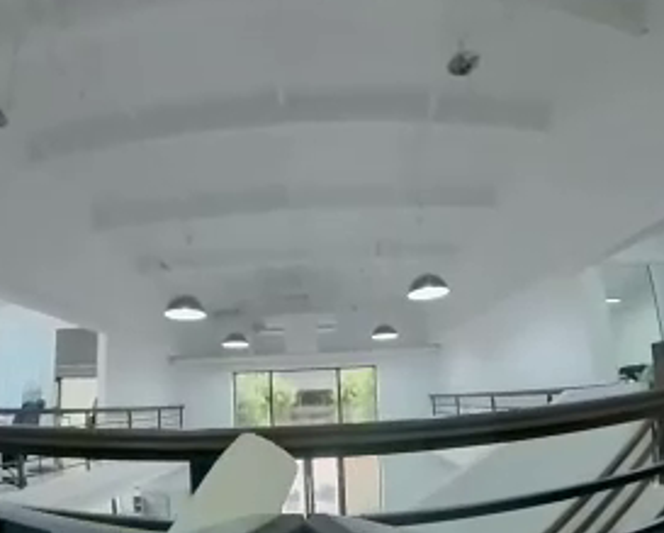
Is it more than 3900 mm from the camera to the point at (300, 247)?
yes

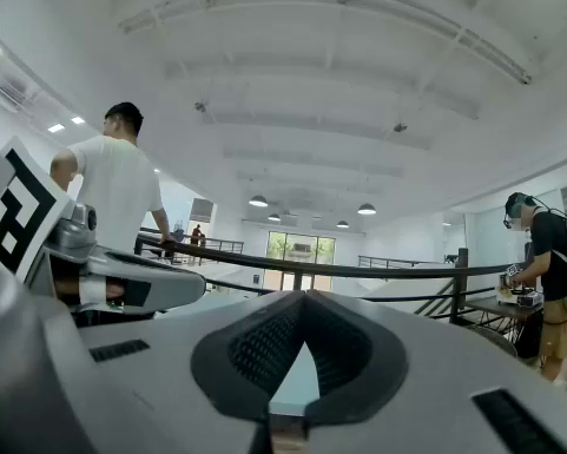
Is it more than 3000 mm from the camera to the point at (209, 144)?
yes

